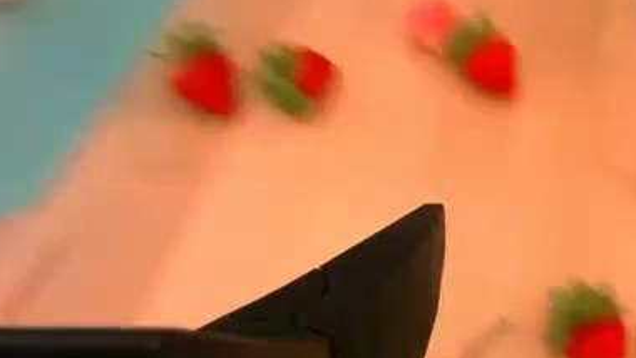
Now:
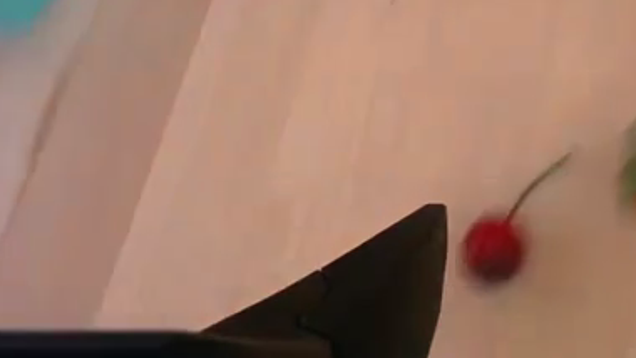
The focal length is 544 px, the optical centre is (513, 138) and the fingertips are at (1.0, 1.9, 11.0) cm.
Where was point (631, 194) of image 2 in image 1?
[555, 352]
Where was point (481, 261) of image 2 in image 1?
out of view
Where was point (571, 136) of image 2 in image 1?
[506, 306]
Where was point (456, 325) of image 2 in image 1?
out of view
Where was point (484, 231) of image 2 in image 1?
out of view
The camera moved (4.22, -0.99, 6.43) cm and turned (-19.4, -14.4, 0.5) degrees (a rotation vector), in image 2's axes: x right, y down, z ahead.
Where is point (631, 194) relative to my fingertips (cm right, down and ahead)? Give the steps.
Same point in image 1: (555, 352)
Lens distortion: small
With the camera's turn undone = (555, 352) rotated by (19.4, 14.4, -0.5) degrees = (692, 161)
Parallax in x = 692 - 631 = 61 px
Pixels from centre = 692 - 513 = 179 px
Depth = (focal length * move right - pixels from centre * move ahead) / parallax = (544 * 4.22 - 179 * 6.43) / 61 = (2295.68 - 1150.97) / 61 = 1144.71 / 61 = 18.8 cm
Right of the camera = (x - centre x) * depth / focal length = (631 - 513) * 18.8 / 544 = 4.1 cm
Down from the camera = (y - centre y) * depth / focal length = (194 - 138) * 18.8 / 544 = 1.9 cm
Offset = (right, down, depth) - fingertips = (4.1, 1.9, 18.8) - (1.0, 1.9, 11.0) = (3.1, 0.0, 7.8) cm
If I closed now, would that point be between the fingertips? no
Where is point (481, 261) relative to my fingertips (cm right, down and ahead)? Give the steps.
Same point in image 1: out of view, so can't triangulate
Estimated depth ~ 18.4 cm
Right of the camera = (x - centre x) * depth / focal length = (481 - 513) * 18.4 / 544 = -1.1 cm
Down from the camera = (y - centre y) * depth / focal length = (261 - 138) * 18.4 / 544 = 4.2 cm
Offset = (right, down, depth) - fingertips = (-1.1, 4.2, 18.4) - (1.0, 1.9, 11.0) = (-2.1, 2.3, 7.4) cm
If I closed now, would that point be between the fingertips? no
